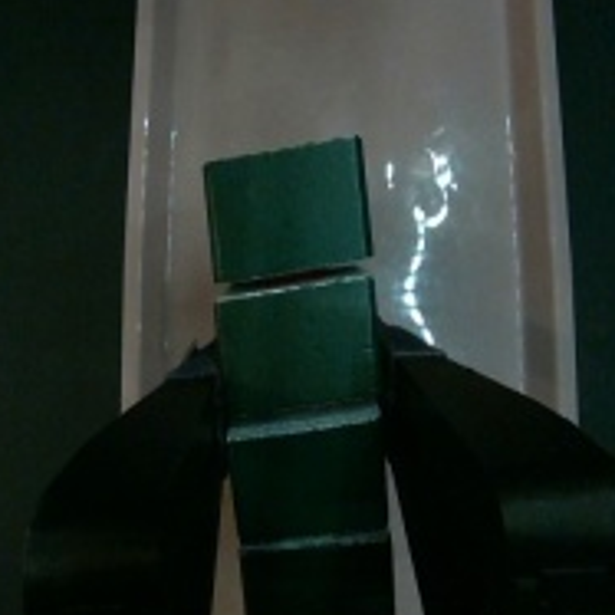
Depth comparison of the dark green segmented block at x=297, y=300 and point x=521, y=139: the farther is point x=521, y=139.
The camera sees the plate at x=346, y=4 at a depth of 8in.
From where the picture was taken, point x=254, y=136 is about 8in away.
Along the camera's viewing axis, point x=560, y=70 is 8in out.
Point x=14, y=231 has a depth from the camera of 8in.
